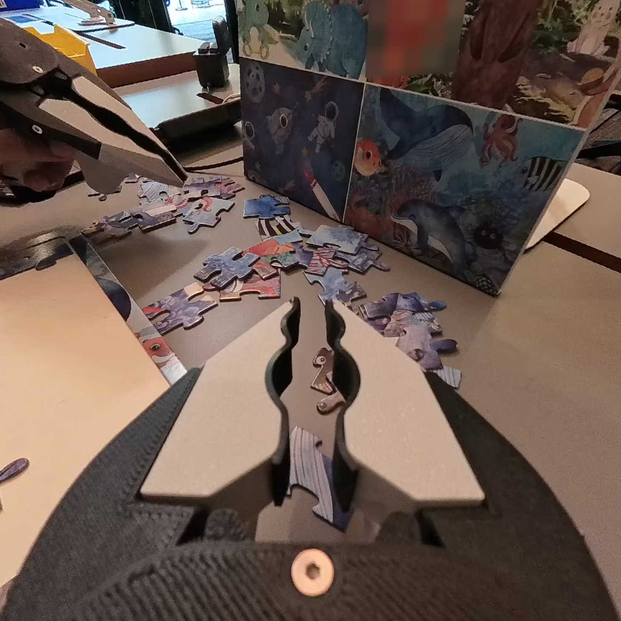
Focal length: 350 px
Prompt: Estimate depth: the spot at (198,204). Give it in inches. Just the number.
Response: 14.6

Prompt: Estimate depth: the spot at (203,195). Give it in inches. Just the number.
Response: 15.1

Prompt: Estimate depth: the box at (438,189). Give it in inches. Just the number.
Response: 10.2

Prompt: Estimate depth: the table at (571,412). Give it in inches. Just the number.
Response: 7.5

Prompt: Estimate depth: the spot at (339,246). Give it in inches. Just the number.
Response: 12.1

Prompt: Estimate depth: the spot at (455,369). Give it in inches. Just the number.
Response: 8.4

